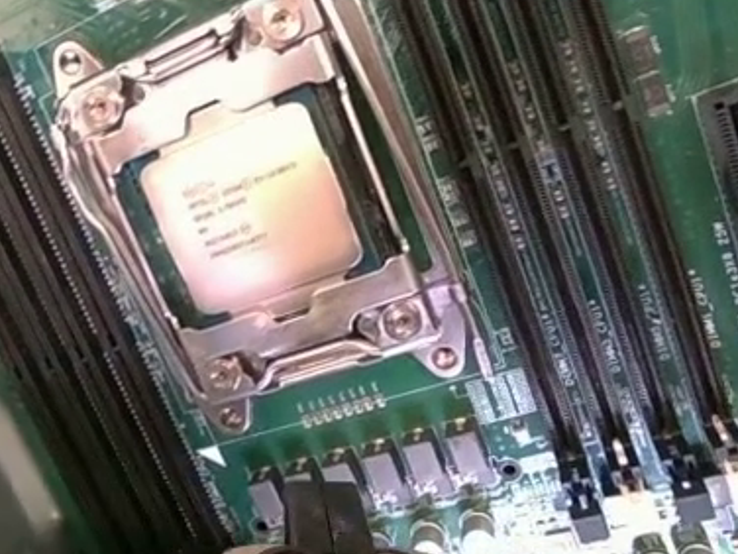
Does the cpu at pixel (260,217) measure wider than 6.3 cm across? No
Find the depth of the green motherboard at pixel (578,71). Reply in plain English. It's 15.1 cm away.
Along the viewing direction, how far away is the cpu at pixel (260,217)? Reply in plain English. About 17.2 cm from the camera.
